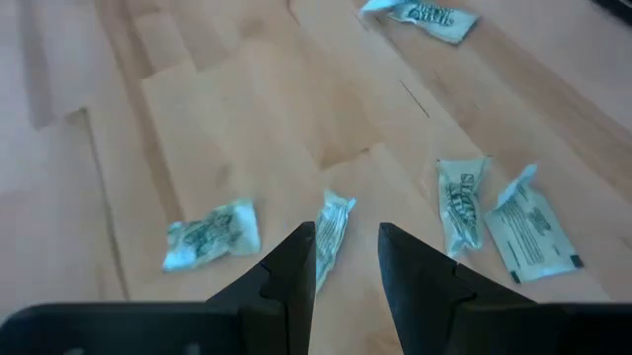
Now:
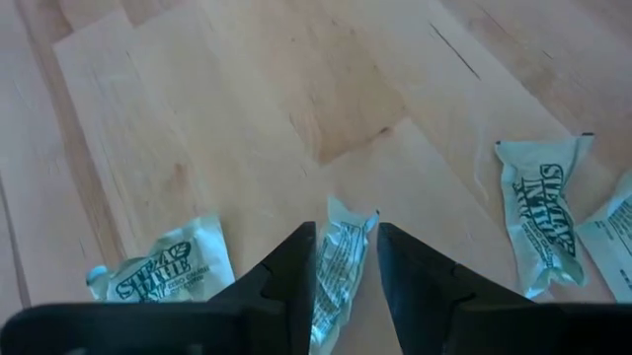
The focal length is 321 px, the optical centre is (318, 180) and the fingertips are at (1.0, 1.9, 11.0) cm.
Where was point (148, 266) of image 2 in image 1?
[203, 228]
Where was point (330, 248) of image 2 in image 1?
[324, 220]
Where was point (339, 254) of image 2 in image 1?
[330, 224]
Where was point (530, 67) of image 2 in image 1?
[464, 114]
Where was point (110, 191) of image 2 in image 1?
[175, 180]
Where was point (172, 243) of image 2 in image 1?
[219, 214]
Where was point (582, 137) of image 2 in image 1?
[486, 158]
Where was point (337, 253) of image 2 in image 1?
[328, 224]
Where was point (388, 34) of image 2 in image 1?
[372, 86]
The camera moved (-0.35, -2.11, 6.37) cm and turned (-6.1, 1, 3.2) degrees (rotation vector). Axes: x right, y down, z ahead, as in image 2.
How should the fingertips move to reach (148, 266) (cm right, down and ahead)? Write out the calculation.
In image 1: (203, 228)
Lens distortion: small
Corrected for the turn = (203, 228) rotated by (6.1, -1, -3.2) degrees = (200, 200)
Parallax in y = 200 − 266 = -66 px
Pixels from centre = 200 − 180 = 20 px
Depth = (focal length × move down − pixels from centre × move ahead) ÷ parallax = (321 × (-2.11) − 20 × 6.37) ÷ (-66) = (-677.31 − 127.4) ÷ (-66) = -804.71 ÷ (-66) = 12.2 cm
Right of the camera = (x − centre x) × depth ÷ focal length = (148 − 318) × 12.2 ÷ 321 = -6.5 cm
Down from the camera = (y − centre y) × depth ÷ focal length = (266 − 180) × 12.2 ÷ 321 = 3.3 cm
Offset = (right, down, depth) − fingertips = (-6.5, 3.3, 12.2) − (1.0, 1.9, 11.0) = (-7.5, 1.4, 1.2) cm
Between the fingers? no
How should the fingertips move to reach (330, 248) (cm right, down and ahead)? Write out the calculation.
In image 1: (324, 220)
Lens distortion: small
Corrected for the turn = (324, 220) rotated by (6.1, -1, -3.2) degrees = (320, 185)
Parallax in y = 185 − 248 = -63 px
Pixels from centre = 185 − 180 = 5 px
Depth = (focal length × move down − pixels from centre × move ahead) ÷ parallax = (321 × (-2.11) − 5 × 6.37) ÷ (-63) = (-677.31 − 31.85) ÷ (-63) = -709.16 ÷ (-63) = 11.3 cm
Right of the camera = (x − centre x) × depth ÷ focal length = (330 − 318) × 11.3 ÷ 321 = 0.4 cm
Down from the camera = (y − centre y) × depth ÷ focal length = (248 − 180) × 11.3 ÷ 321 = 2.4 cm
Offset = (right, down, depth) − fingertips = (0.4, 2.4, 11.3) − (1.0, 1.9, 11.0) = (-0.6, 0.5, 0.3) cm
Between the fingers? yes
